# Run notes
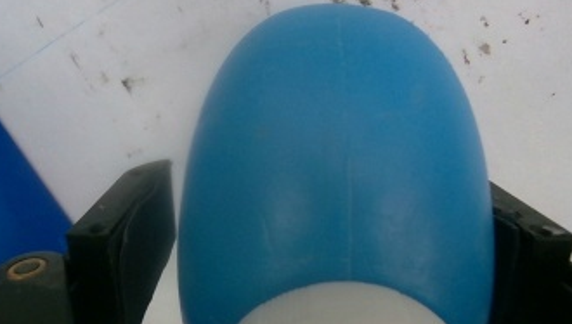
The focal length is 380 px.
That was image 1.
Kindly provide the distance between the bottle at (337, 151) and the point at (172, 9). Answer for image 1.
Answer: 6.5 inches
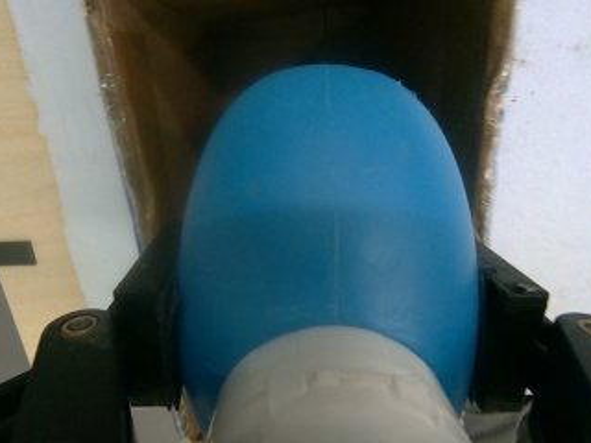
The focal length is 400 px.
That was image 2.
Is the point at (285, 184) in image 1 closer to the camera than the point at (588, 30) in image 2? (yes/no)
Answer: yes
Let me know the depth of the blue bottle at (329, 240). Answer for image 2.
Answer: 2.8 inches
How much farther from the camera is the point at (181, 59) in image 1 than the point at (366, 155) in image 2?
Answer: 5.1 inches
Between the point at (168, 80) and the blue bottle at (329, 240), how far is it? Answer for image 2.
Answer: 4.0 inches
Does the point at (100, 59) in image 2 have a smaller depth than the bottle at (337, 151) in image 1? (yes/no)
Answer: no
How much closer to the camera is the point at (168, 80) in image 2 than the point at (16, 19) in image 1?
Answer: 2.3 inches
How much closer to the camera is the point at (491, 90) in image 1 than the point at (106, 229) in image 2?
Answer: 3.2 inches
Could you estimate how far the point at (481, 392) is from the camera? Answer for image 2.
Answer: 3.2 inches
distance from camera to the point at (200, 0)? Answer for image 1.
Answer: 7.7 inches
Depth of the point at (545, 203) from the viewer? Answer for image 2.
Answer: 11.2 inches
